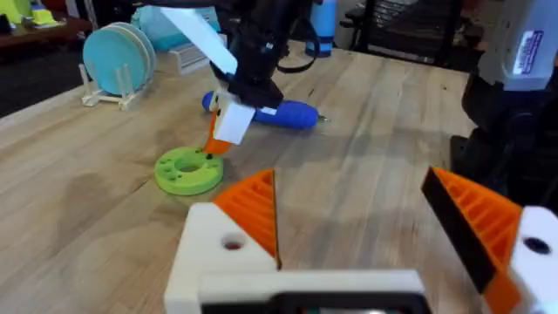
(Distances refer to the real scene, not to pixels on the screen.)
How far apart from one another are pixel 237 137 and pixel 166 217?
12.7 centimetres

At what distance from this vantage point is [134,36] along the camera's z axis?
56.8 cm

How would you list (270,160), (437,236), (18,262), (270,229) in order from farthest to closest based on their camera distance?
(270,160) → (437,236) → (18,262) → (270,229)

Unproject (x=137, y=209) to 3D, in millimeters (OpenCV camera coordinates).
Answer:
(-168, 60, 384)

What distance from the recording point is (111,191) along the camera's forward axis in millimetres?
406

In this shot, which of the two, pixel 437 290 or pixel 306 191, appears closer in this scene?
pixel 437 290

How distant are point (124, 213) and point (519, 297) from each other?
374 millimetres

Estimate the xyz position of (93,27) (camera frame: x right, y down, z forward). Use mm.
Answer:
(-953, -690, 1652)

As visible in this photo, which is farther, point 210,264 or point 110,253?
point 110,253

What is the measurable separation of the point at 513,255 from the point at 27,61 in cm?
355.1

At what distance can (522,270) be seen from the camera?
0.134 meters

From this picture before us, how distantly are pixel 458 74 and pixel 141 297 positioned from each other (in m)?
0.886

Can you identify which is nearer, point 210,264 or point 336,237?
point 210,264

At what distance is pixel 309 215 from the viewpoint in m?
0.395

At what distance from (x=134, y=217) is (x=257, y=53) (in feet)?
0.773

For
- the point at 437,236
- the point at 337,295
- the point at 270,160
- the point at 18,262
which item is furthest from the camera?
the point at 270,160

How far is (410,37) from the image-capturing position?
1.690m

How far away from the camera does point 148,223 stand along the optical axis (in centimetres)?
36.7

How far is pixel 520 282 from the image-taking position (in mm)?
138

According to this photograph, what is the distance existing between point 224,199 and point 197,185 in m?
0.250

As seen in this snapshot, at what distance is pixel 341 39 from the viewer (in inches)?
79.81

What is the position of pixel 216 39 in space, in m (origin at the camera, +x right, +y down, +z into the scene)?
(-0.061, -0.122, 0.321)

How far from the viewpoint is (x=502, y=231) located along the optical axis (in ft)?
0.507
